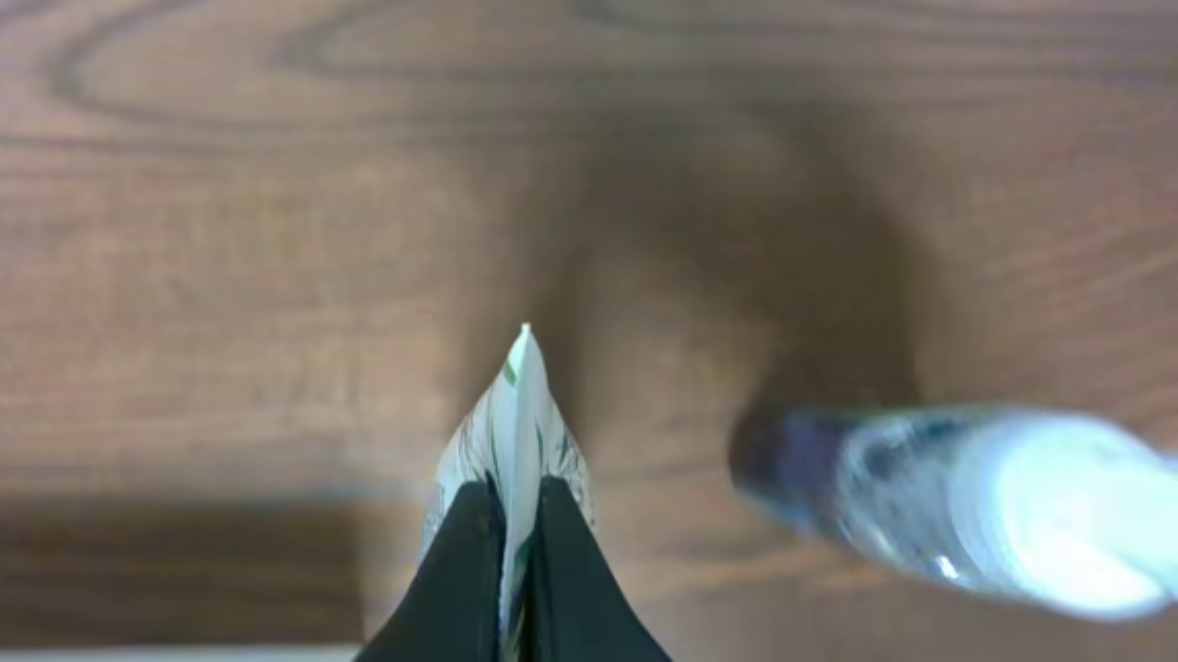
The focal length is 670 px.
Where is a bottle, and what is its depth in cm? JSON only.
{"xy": [1002, 498], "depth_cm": 14.4}
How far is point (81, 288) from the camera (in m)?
0.278
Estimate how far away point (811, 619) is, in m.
0.254
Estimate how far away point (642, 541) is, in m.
0.259
